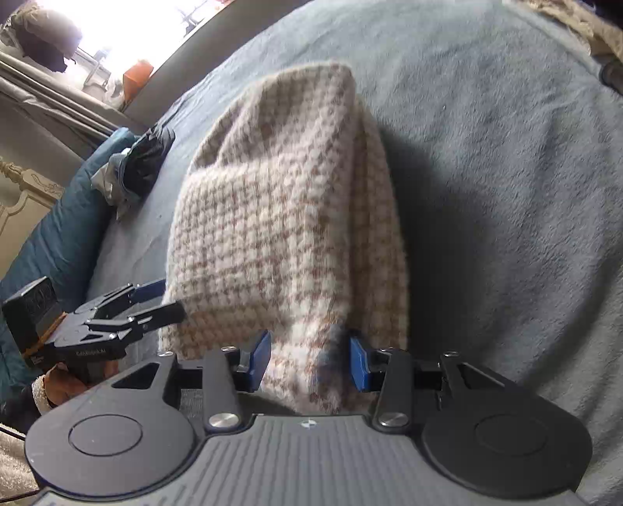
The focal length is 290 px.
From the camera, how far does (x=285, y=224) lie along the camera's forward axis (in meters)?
0.168

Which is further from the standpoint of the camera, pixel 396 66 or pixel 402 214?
pixel 396 66

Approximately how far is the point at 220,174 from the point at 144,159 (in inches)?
22.96

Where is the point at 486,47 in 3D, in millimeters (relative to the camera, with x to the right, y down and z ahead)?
(220, -268, 229)

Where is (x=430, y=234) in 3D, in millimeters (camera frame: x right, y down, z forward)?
(96, -24, 212)

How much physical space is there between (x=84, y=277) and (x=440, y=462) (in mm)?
1018

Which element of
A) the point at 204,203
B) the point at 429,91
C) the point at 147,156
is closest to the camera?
the point at 204,203

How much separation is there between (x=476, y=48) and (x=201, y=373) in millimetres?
415

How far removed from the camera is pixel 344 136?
0.172m

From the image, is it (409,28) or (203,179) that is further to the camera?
(409,28)

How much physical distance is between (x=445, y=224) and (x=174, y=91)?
177.7 cm

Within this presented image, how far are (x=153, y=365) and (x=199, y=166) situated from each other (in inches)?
8.70

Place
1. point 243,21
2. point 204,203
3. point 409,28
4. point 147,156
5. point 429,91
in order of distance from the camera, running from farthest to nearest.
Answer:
point 243,21
point 147,156
point 409,28
point 429,91
point 204,203

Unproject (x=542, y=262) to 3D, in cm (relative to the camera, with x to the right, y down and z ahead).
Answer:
(16.3, -0.2, 15.4)

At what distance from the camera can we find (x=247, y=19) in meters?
1.071

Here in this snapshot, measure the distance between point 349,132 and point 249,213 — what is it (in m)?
0.085

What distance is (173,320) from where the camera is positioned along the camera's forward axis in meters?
0.214

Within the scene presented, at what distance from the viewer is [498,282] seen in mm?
171

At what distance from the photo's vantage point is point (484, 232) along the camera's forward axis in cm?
18.6

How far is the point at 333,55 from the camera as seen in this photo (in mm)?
395

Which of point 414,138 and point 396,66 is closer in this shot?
point 414,138

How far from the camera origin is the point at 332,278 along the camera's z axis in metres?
0.150

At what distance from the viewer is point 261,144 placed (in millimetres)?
209
